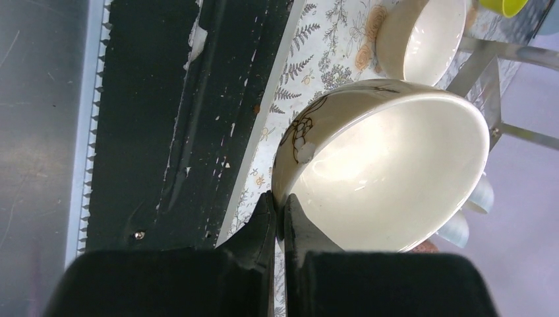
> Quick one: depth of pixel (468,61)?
412 mm
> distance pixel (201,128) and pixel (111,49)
95 mm
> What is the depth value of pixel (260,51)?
267 mm
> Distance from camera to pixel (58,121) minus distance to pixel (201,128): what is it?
-70 mm
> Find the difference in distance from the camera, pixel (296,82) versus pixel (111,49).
115 mm
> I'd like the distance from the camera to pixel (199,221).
316 mm
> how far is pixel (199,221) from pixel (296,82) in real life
186 mm
